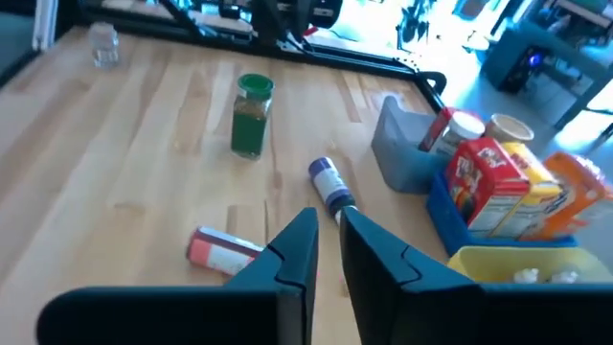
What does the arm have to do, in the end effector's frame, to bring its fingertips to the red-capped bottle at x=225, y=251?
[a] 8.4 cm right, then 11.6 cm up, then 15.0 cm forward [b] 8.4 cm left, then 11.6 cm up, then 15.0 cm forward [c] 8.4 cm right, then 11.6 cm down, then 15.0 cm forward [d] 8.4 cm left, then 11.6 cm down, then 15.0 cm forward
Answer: d
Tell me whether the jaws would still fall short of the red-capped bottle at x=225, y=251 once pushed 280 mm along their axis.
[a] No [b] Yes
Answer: a
